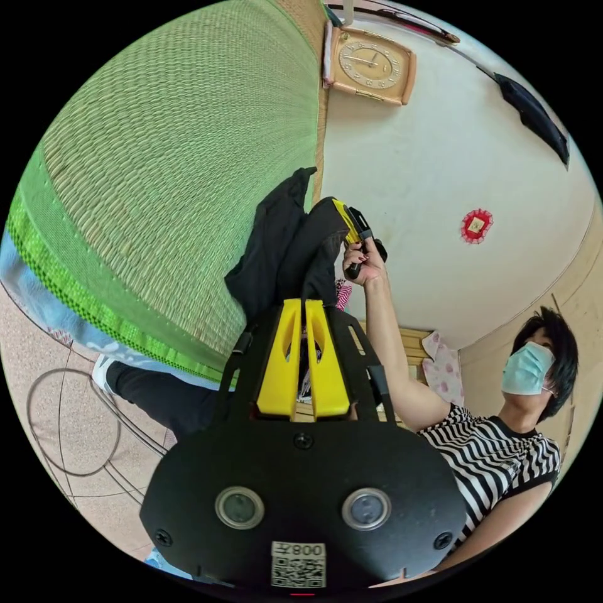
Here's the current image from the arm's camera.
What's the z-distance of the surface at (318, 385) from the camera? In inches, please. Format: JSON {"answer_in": 2.8}
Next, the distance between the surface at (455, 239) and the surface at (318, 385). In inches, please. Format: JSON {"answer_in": 48.3}
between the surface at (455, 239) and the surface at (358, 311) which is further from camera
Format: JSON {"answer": "surface at (358, 311)"}
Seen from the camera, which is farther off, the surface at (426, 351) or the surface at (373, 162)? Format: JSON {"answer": "surface at (426, 351)"}
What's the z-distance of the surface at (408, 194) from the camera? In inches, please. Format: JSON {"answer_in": 26.0}
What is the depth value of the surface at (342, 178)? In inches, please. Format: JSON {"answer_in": 26.3}
